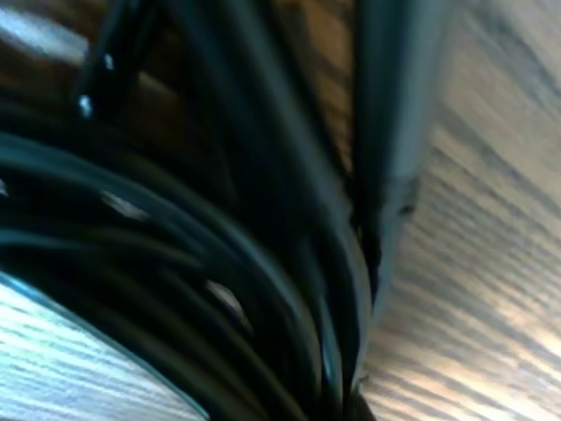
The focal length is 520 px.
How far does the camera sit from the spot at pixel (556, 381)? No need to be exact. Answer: ~104 mm
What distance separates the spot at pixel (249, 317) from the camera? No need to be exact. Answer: ~77 mm
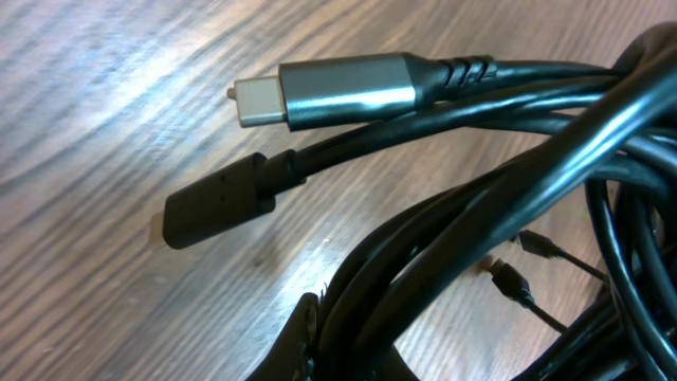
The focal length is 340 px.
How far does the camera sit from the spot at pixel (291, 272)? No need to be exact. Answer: ~175 mm
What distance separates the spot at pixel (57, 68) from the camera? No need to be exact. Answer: ~128 mm
